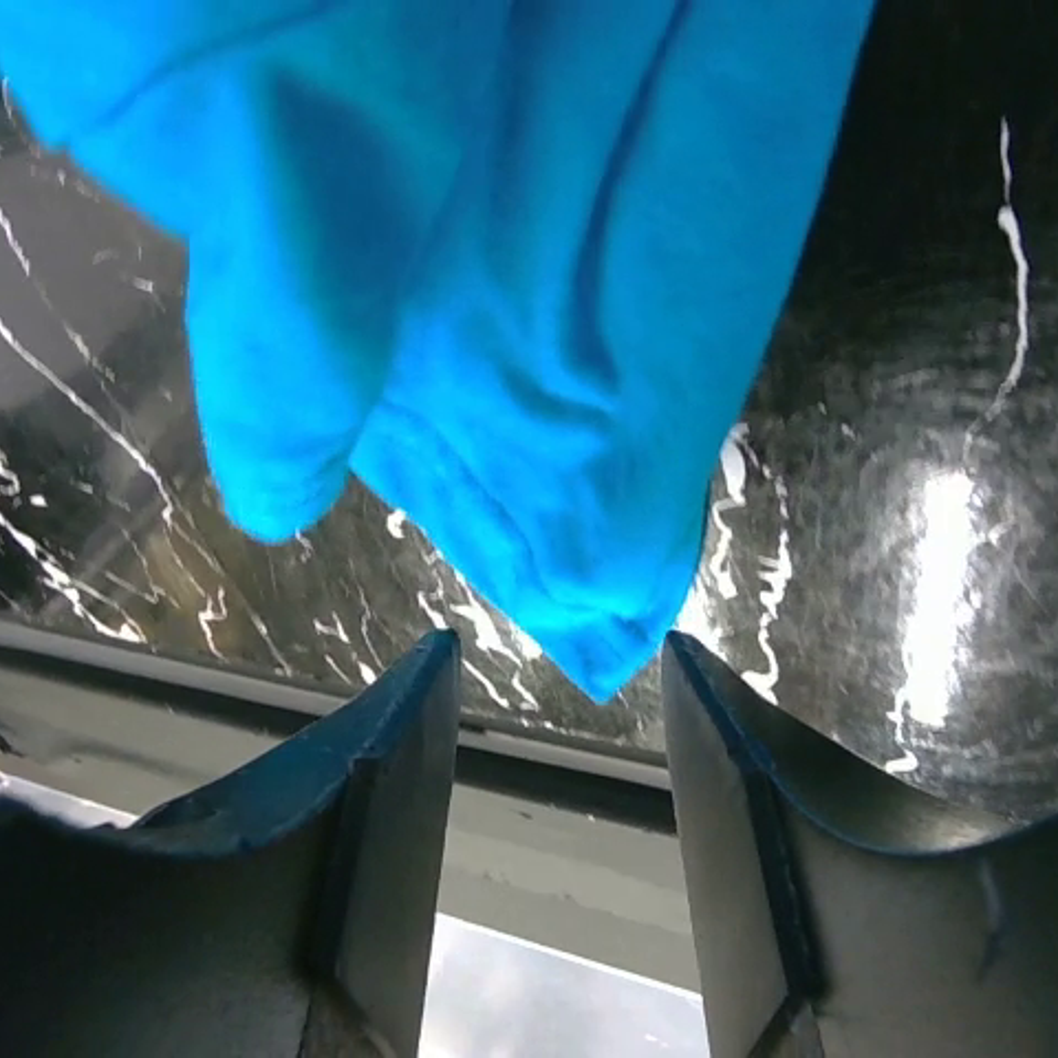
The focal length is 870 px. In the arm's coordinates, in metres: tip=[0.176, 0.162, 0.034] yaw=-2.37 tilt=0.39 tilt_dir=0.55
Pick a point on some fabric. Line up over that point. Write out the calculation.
Fabric: pixel (494, 232)
Spot straight below the gripper: (592, 583)
Offset right in the image ≈ -0.016 m
Offset up in the image ≈ 0.064 m
Image right, in the arm's axes = (cos(yaw), sin(yaw)) = (cos(-2.37), sin(-2.37)) = (-0.717, -0.697)
Image up, in the arm's axes = (-sin(yaw), cos(yaw)) = (0.697, -0.717)
Move = offset right · image right + offset up · image up = -0.016 · (-0.717, -0.697) + 0.064 · (0.697, -0.717) = (0.056, -0.035) m
New position = tip + move = (0.176, 0.162) + (0.056, -0.035) = (0.232, 0.127) m
Distance to move = √(0.056² + (-0.035)²) = 0.066 m
Lined up already (within 0.02 m)? 0.066 ≥ 0.02, so no
